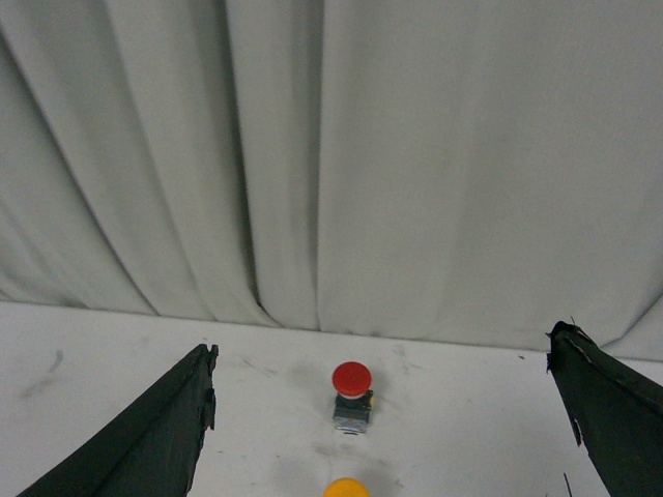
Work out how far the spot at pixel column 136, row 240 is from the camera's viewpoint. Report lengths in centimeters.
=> Around 45.2 cm.
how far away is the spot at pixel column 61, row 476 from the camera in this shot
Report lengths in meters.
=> Around 0.062 m.
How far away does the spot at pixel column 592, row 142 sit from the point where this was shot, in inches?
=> Around 12.0 in.
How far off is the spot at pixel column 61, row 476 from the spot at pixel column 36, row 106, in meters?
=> Around 0.419 m.
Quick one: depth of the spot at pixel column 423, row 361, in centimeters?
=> Around 48.8 cm.
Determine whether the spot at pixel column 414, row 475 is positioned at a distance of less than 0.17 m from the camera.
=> Nope.
